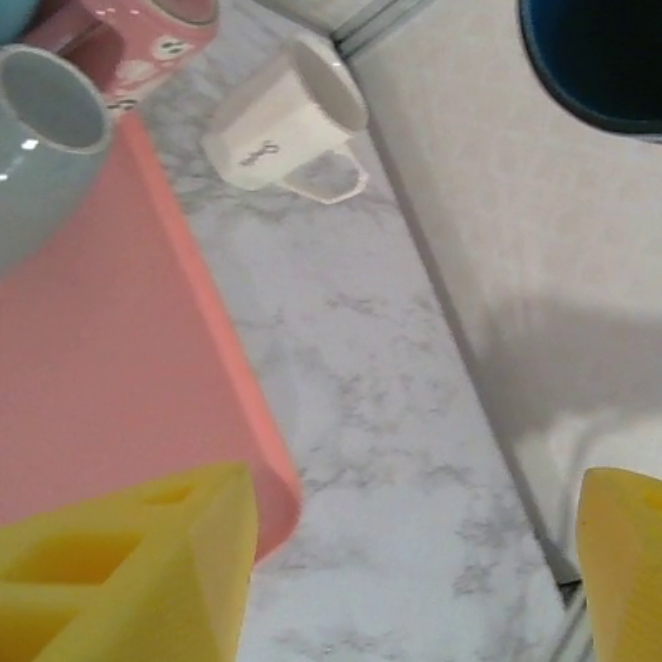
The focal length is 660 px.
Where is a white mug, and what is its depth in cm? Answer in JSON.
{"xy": [298, 112], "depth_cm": 45.2}
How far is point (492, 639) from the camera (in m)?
0.547
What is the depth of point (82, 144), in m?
0.273
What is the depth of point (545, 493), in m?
0.765
